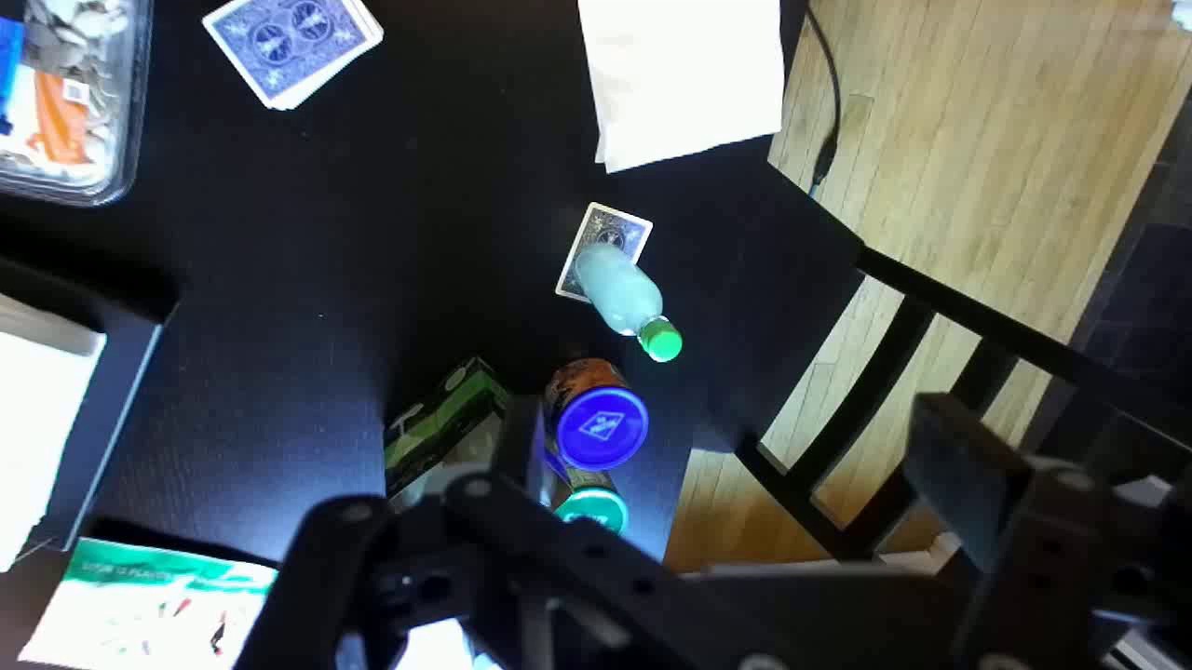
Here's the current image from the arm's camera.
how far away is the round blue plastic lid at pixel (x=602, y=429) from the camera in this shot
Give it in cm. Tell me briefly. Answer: Around 65.6 centimeters.
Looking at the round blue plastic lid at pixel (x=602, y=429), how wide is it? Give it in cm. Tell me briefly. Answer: My estimate is 8.8 centimeters.
